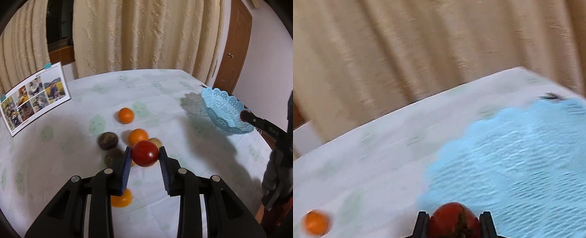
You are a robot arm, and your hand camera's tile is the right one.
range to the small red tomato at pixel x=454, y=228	0.10m
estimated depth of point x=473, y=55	0.71m
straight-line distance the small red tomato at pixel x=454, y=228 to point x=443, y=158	0.14m
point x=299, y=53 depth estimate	0.67m
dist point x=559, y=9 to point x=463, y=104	0.51m
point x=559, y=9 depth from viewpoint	0.68m
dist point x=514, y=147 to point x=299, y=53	0.70m
